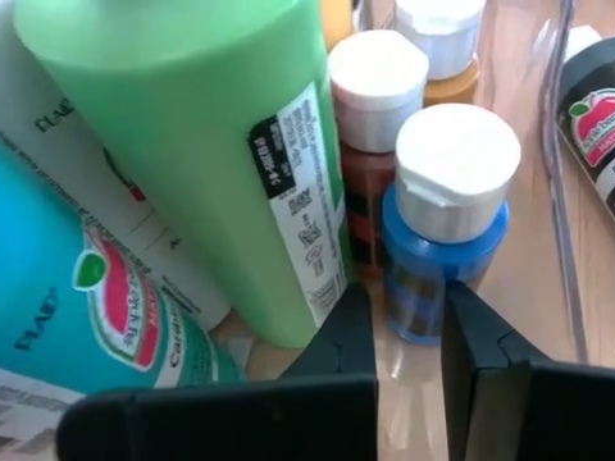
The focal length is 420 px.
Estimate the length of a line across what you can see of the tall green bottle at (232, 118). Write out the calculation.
Real size ≈ 4.7 cm
Endpoints: (142, 188), (325, 47)
Apparent size = √((325 − 142)² + (188 − 47)²) = 231 px
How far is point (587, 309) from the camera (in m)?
0.175
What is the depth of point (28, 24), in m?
0.063
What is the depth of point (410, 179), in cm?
9.2
